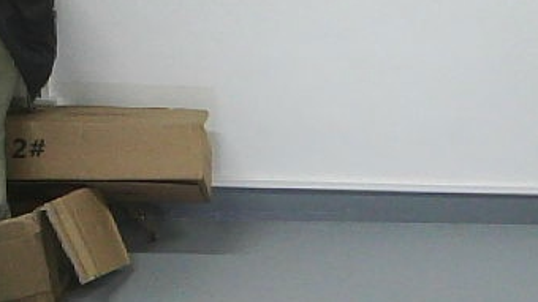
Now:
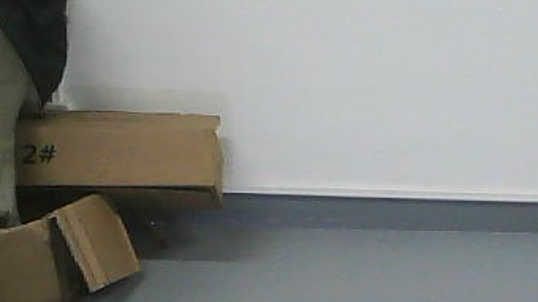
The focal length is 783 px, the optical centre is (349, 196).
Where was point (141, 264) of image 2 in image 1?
[131, 257]
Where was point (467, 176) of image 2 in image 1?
[453, 169]
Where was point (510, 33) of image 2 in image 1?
[494, 28]
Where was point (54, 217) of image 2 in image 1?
[44, 210]
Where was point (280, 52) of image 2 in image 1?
[268, 47]
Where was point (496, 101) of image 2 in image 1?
[480, 95]
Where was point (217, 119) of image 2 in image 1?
[205, 113]
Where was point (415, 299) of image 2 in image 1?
[402, 290]
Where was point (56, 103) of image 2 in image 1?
[45, 98]
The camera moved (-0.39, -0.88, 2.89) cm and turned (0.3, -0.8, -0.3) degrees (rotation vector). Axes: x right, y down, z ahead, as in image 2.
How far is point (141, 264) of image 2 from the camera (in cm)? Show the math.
In image 1: (131, 257)
Lens distortion: small
With the camera's turn undone = (131, 257) rotated by (-0.3, 0.8, 0.3) degrees = (142, 260)
Parallax in y = 260 - 264 = -4 px, too small to triangulate
Estimated depth ≈ 213.9 cm
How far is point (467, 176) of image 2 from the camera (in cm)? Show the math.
In image 1: (453, 169)
Lens distortion: small
With the camera's turn undone = (453, 169) rotated by (-0.3, 0.8, 0.3) degrees = (464, 174)
Parallax in x = 464 - 467 = -3 px, too small to triangulate
Estimated depth ≈ 236.1 cm
